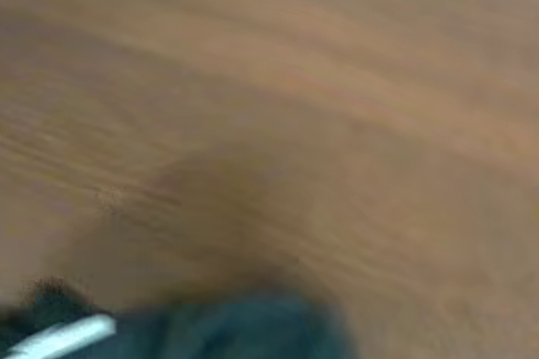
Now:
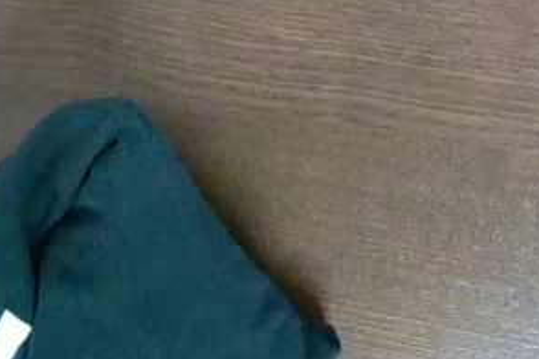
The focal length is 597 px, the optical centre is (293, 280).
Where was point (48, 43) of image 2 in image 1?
[198, 198]
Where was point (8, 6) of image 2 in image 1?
[167, 160]
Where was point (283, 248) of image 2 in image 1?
out of view
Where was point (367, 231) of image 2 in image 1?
out of view
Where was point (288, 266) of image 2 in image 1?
out of view
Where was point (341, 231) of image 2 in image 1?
out of view
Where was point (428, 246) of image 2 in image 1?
out of view
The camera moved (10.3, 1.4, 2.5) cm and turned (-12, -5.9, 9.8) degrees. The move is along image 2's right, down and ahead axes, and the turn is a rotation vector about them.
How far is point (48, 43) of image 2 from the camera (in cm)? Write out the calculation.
Same point in image 1: (198, 198)
Lens distortion: small
Without the rotation = (198, 198) rotated by (12, 5.9, -9.8) degrees = (233, 80)
Disparity in x = 233 − 48 = 185 px
Pixels from centre = 233 − 293 = -60 px
Depth = (focal length × move right − pixels from centre × move ahead) ÷ disparity = (597 × 10.3 − (-60) × 2.5) ÷ 185 = (6149.1 − (-150)) ÷ 185 = 6299.1 ÷ 185 = 34.0 cm
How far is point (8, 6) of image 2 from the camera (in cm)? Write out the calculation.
Same point in image 1: (167, 160)
Lens distortion: small
Without the rotation = (167, 160) rotated by (12, 5.9, -9.8) degrees = (194, 46)
Disparity in x = 194 − 8 = 186 px
Pixels from centre = 194 − 293 = -99 px
Depth = (focal length × move right − pixels from centre × move ahead) ÷ disparity = (597 × 10.3 − (-99) × 2.5) ÷ 186 = (6149.1 − (-247.5)) ÷ 186 = 6396.6 ÷ 186 = 34.4 cm
